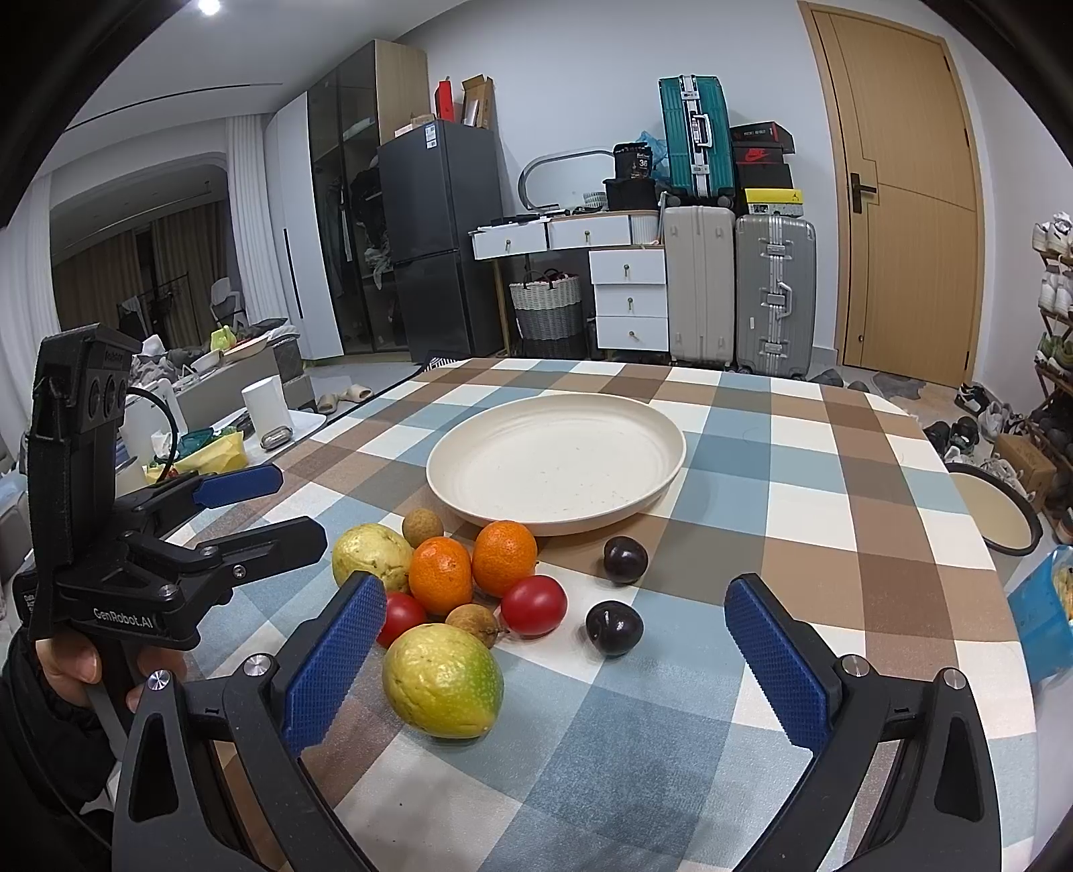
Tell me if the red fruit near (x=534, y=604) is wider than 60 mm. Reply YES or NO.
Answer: NO
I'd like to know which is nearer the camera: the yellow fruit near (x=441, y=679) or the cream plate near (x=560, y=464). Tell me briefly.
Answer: It's the yellow fruit.
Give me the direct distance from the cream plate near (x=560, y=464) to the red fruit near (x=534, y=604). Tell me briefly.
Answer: Around 172 mm.
